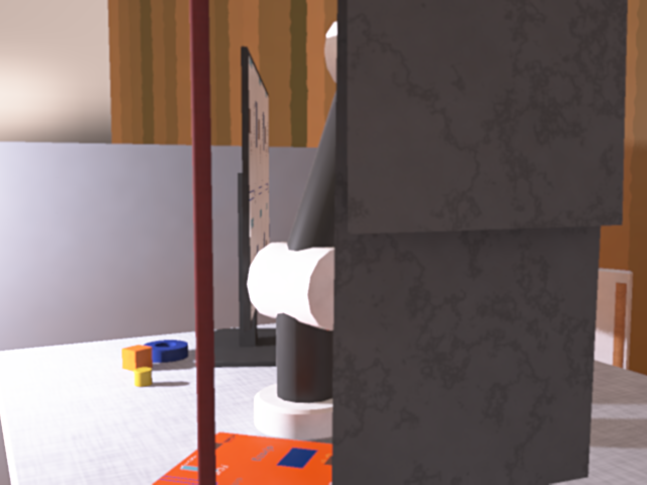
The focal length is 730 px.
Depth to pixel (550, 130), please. 45.4 centimetres.
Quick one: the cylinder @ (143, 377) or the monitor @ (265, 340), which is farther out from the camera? The monitor.
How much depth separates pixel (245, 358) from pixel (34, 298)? 32.1 centimetres.
